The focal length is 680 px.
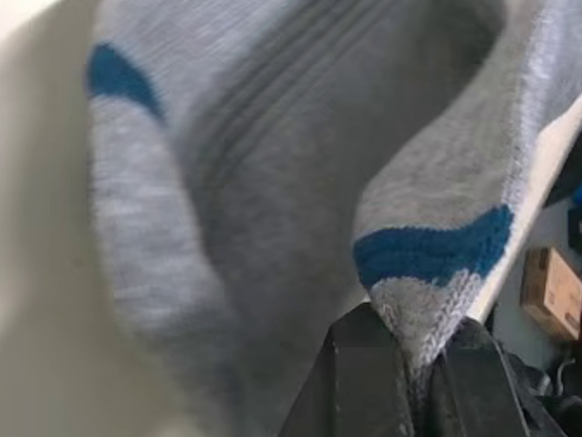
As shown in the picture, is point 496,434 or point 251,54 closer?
point 496,434

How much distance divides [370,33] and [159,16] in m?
0.072

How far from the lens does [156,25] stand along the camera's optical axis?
0.434 ft

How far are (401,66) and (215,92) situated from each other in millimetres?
72

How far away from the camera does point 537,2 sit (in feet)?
0.438

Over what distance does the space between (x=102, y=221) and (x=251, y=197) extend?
0.040m

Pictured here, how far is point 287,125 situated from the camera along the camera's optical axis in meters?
0.156

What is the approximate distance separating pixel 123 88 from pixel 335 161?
0.061 meters

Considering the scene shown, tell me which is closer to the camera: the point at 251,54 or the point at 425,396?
the point at 425,396

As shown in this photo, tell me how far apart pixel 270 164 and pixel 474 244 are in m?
0.074

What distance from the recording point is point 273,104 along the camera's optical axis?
0.155 meters

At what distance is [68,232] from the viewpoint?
12.0 centimetres

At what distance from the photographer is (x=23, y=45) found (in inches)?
4.83

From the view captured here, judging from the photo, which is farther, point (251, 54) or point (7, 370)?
point (251, 54)

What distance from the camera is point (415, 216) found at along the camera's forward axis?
92mm

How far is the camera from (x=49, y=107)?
0.400 feet

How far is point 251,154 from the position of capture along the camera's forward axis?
0.482 ft

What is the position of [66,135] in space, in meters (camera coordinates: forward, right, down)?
(0.122, -0.039, -0.014)

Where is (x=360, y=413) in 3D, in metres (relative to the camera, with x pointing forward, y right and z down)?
(0.065, 0.007, 0.019)

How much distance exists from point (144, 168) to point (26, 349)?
0.116 feet

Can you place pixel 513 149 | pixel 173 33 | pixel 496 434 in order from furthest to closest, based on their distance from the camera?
1. pixel 173 33
2. pixel 513 149
3. pixel 496 434

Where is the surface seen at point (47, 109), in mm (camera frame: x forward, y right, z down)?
(122, -42, -19)

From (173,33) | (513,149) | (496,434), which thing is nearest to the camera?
(496,434)
